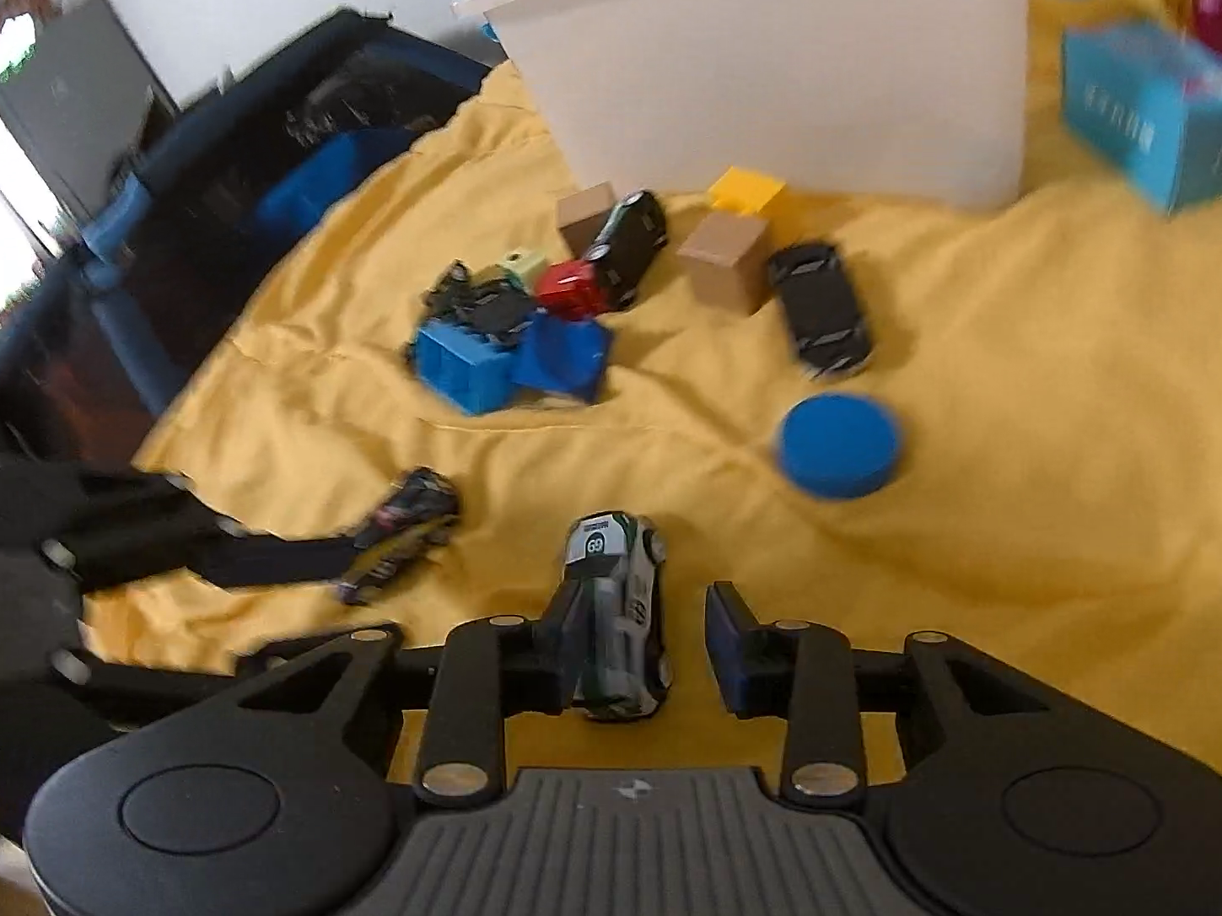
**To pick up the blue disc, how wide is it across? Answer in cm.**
~3.9 centimetres

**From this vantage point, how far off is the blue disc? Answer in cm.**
~19.1 centimetres

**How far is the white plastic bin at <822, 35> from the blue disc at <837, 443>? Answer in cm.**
~16.2 centimetres

